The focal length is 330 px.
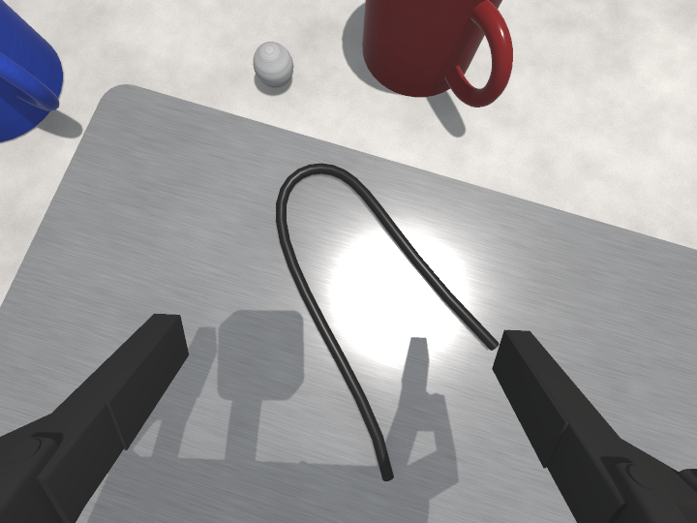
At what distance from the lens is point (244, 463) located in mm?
182

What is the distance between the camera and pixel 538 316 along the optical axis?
0.20 meters

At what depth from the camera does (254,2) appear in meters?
0.23

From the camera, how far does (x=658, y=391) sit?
0.632 feet

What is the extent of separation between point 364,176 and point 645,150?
0.623 ft

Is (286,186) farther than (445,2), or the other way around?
(286,186)

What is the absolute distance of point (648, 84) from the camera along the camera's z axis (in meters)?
0.23

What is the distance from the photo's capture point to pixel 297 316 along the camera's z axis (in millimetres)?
196

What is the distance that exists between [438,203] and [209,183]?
14.6 centimetres

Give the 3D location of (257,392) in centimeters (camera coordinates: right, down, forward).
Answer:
(-5.2, 7.6, 18.8)

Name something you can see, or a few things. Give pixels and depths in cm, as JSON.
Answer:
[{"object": "mug", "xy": [436, 46], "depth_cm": 18.1}, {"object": "ball", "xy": [273, 64], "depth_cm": 20.0}]

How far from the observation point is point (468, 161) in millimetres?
216

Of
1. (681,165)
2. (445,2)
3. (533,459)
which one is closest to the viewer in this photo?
(445,2)

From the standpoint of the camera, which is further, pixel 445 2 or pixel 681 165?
pixel 681 165

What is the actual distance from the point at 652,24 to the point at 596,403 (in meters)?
0.27

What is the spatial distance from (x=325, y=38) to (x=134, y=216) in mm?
176

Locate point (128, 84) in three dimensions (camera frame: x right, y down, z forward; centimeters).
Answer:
(-14.8, -11.8, 21.9)

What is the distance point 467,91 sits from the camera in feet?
0.64
